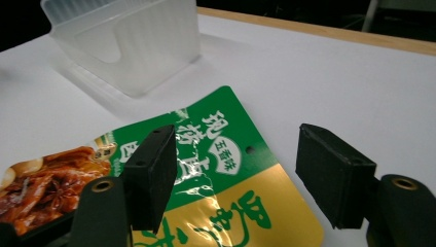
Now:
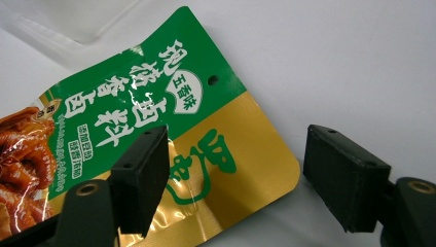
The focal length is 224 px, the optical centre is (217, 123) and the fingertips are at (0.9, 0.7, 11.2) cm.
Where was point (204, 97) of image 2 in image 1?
[242, 162]
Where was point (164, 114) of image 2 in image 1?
[207, 171]
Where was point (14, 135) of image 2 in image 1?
[74, 171]
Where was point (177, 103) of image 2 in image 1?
[219, 164]
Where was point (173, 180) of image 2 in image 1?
[215, 229]
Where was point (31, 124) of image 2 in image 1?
[89, 163]
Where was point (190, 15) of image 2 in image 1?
[231, 93]
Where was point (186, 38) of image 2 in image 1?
[227, 111]
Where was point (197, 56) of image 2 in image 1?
[237, 127]
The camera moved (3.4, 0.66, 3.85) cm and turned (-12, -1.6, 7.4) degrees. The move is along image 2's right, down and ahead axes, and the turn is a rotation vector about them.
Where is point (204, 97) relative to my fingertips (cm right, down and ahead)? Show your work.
Same point in image 1: (242, 162)
Lens distortion: small
Without the rotation = (242, 162) rotated by (12, 1.6, -7.4) degrees = (250, 111)
Parallax in x = 250 - 204 = 46 px
Pixels from centre = 250 - 217 = 33 px
Depth = (focal length * move right - pixels from centre * move ahead) / parallax = (224 * 3.4 - 33 * 3.85) / 46 = (761.6 - 127.05) / 46 = 634.55 / 46 = 13.8 cm
Right of the camera = (x - centre x) * depth / focal length = (204 - 217) * 13.8 / 224 = -0.8 cm
Down from the camera = (y - centre y) * depth / focal length = (97 - 123) * 13.8 / 224 = -1.6 cm
From the fingertips = (right, down, depth) - fingertips = (-0.8, -1.6, 13.8) - (0.9, 0.7, 11.2) = (-1.7, -2.3, 2.6) cm
Would the fingertips close on that exact spot? no
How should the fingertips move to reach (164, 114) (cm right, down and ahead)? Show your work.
Same point in image 1: (207, 171)
Lens distortion: small
Without the rotation = (207, 171) rotated by (12, 1.6, -7.4) degrees = (217, 124)
Parallax in x = 217 - 164 = 53 px
Pixels from centre = 217 - 217 = 0 px
Depth = (focal length * move right - pixels from centre * move ahead) / parallax = (224 * 3.4 - 0 * 3.85) / 53 = (761.6 - 0) / 53 = 761.6 / 53 = 14.4 cm
Right of the camera = (x - centre x) * depth / focal length = (164 - 217) * 14.4 / 224 = -3.4 cm
Down from the camera = (y - centre y) * depth / focal length = (114 - 123) * 14.4 / 224 = -0.6 cm
From the fingertips = (right, down, depth) - fingertips = (-3.4, -0.6, 14.4) - (0.9, 0.7, 11.2) = (-4.3, -1.3, 3.2) cm
Would the fingertips close on that exact spot? no
